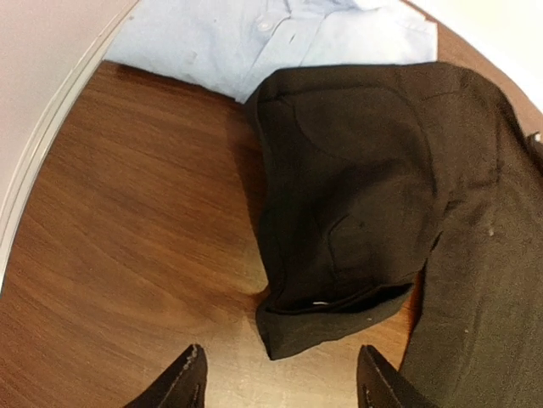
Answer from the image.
the cloth seen at [221, 46] lateral offset from jaws:
left by 4.5 cm
Image up/down needed from the tool axis for the cloth seen at [221, 46]:
up
fingertips to the cloth seen at [221, 46] along approach axis:
15.7 cm
